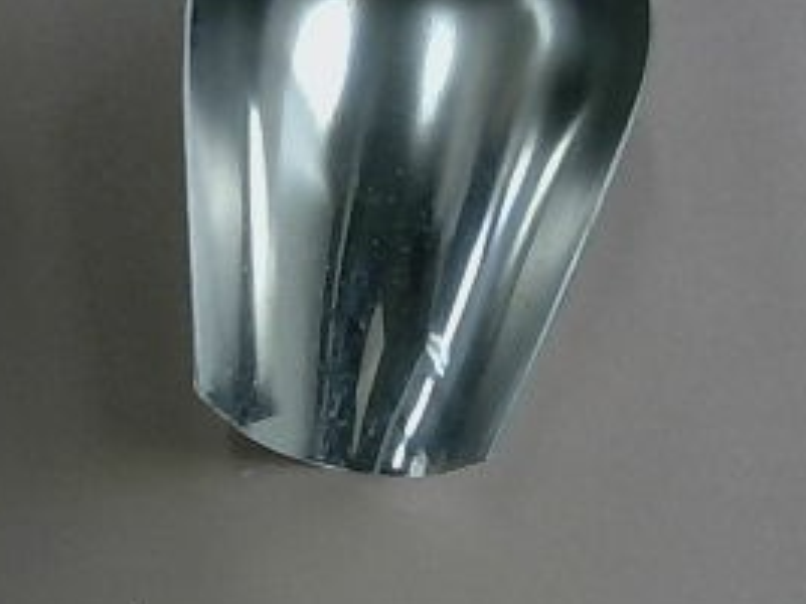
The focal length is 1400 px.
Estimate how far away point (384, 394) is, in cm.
32.3
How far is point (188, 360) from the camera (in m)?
0.334
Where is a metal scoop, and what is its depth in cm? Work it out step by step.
Pixel: (415, 49)
Edges: (188, 90), (635, 90)
Size in pixels = 635 − 188 = 447 px
True size ≈ 9.6 cm
Depth = focal length × true size / size in pixels = 1400 × 9.6 / 447 = 30.1 cm
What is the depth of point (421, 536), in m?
0.333
